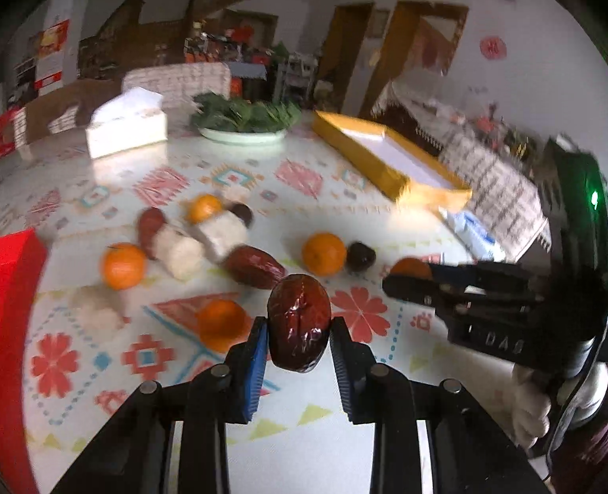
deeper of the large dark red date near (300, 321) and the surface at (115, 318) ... The surface at (115, 318).
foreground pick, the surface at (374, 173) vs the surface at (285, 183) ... The surface at (285, 183).
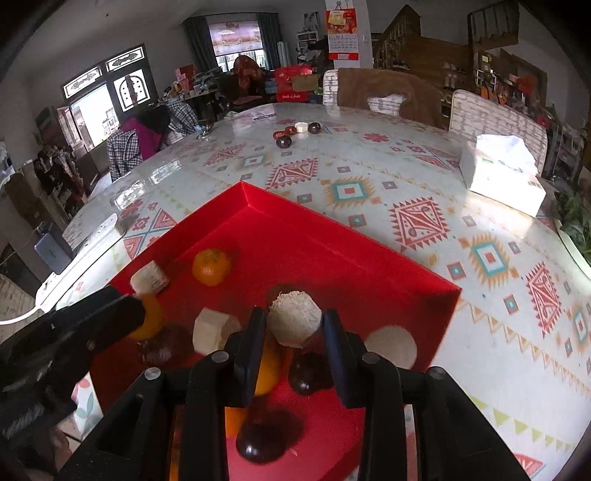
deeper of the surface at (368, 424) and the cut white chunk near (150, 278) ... The cut white chunk near (150, 278).
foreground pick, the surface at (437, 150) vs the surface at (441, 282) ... The surface at (441, 282).
